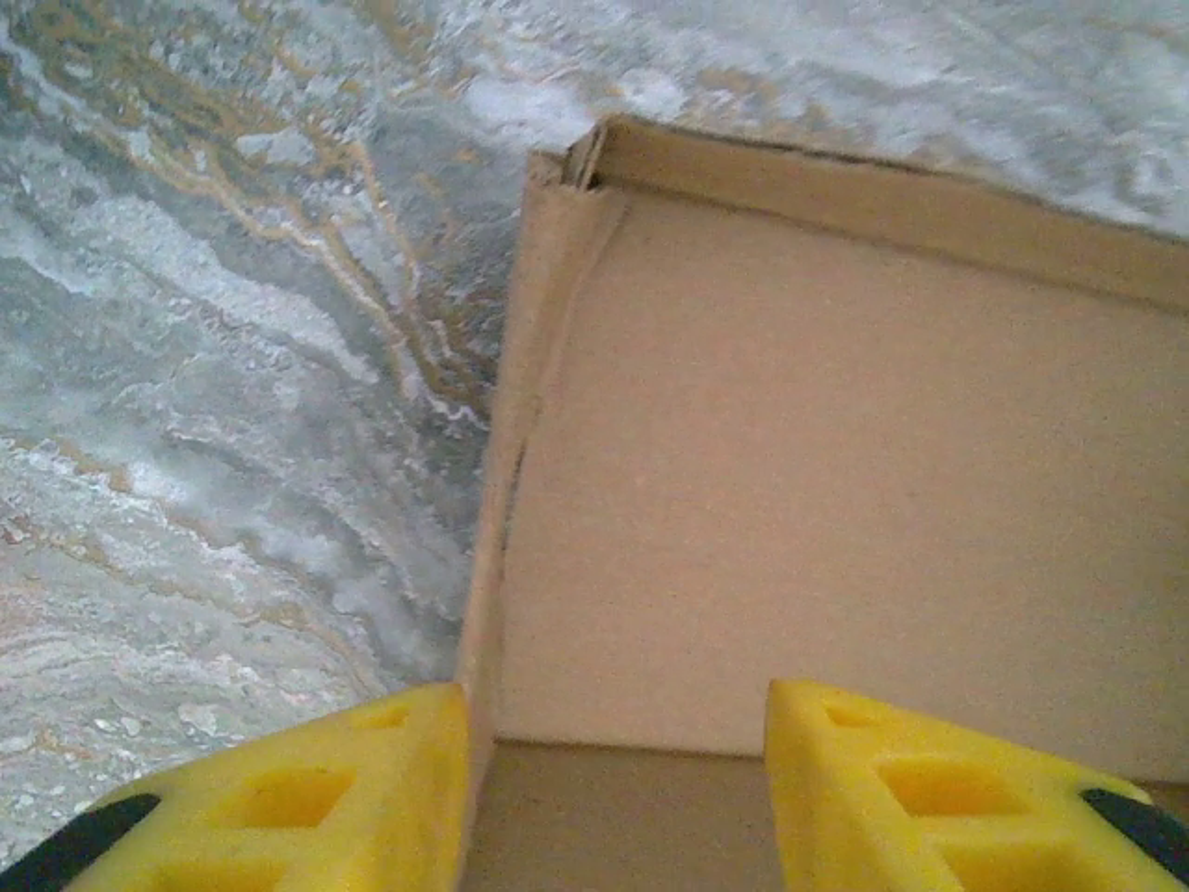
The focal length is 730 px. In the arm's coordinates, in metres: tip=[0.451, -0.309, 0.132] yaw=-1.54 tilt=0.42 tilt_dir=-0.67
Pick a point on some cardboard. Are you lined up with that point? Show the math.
Cardboard: at (844, 417)
Where the gripper would land: (502, 528)
Error right in the image ≈ 0.099 m
Error up in the image ≈ 0.028 m
Image right, in the arm's axes = (cos(yaw), sin(yaw)) = (cos(-1.54), sin(-1.54)) = (0.031, -1.000)
Image up, in the arm's axes = (-sin(yaw), cos(yaw)) = (1.000, 0.031)
Move = error right × image right + error up × image up = 0.099 × (0.031, -1.000) + 0.028 × (1.000, 0.031) = (0.031, -0.098) m
New position = tip + move = (0.451, -0.309) + (0.031, -0.098) = (0.482, -0.407) m
Length of the move = √(0.031² + (-0.098)²) = 0.103 m
Lined up (within 0.02 m)? 0.103 ≥ 0.02, so no
